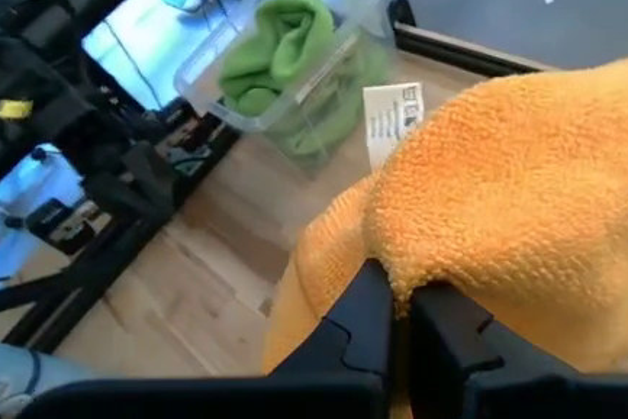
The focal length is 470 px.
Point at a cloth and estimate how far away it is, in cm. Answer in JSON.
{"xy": [267, 65], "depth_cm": 53.6}
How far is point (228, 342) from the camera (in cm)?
55.1
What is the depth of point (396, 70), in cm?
66.6
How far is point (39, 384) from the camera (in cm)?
45.9
